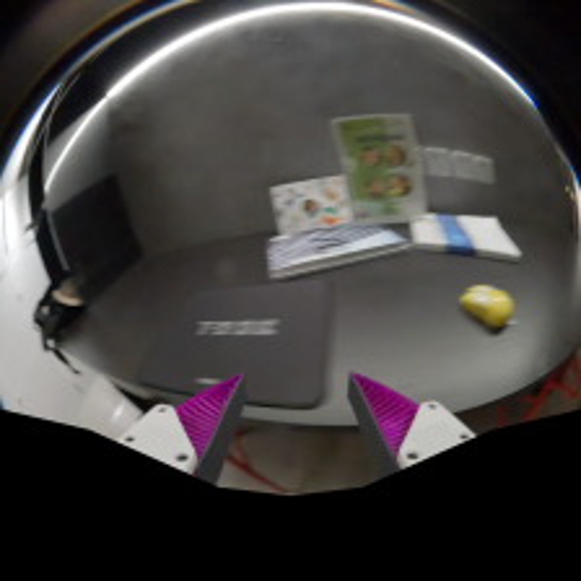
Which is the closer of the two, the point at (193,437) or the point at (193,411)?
the point at (193,437)

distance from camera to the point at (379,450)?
about 7.5 cm

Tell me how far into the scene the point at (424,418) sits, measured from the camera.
about 7.6 cm

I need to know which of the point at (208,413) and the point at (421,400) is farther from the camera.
the point at (421,400)

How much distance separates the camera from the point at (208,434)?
about 8.2 cm

